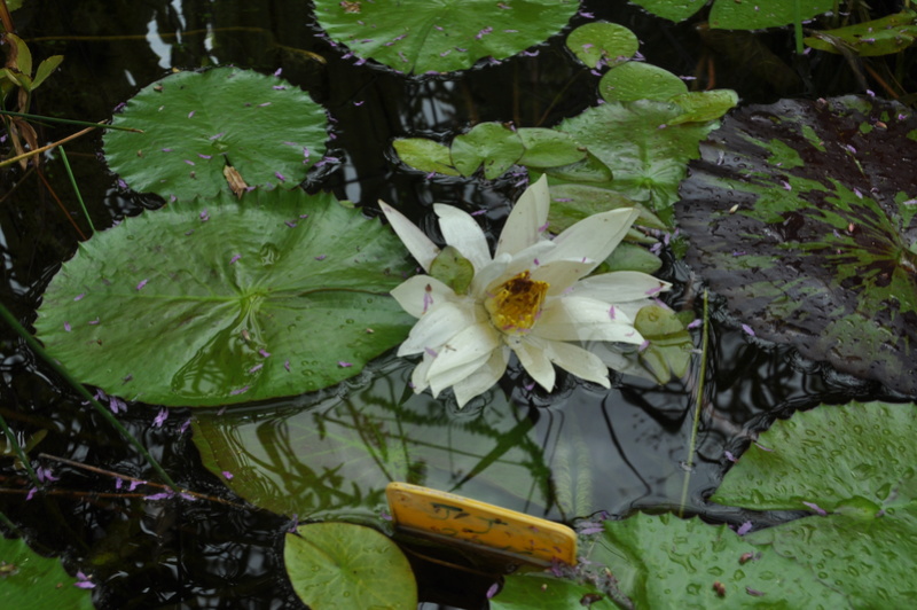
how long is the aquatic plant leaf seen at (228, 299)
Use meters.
0.224 meters

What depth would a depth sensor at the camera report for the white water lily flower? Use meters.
0.581 meters

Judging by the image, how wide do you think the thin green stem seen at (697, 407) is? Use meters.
0.004 meters

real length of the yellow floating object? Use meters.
0.103 meters

